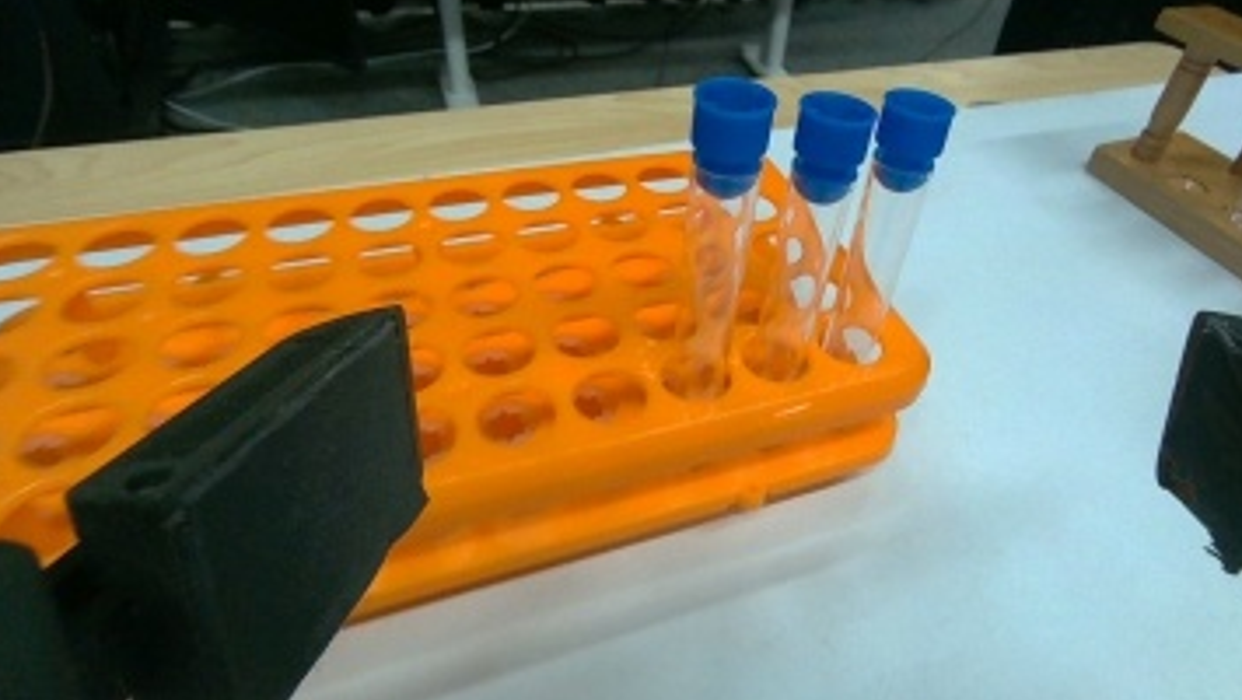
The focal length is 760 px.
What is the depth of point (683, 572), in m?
0.204
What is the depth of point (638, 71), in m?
1.843
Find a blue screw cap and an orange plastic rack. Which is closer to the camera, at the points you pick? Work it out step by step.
Blue screw cap: at (736, 103), depth ~ 14.4 cm
Orange plastic rack: at (131, 302), depth ~ 19.8 cm
Compare the depths: 14.4 < 19.8
Closer to the camera: blue screw cap
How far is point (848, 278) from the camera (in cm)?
19.5
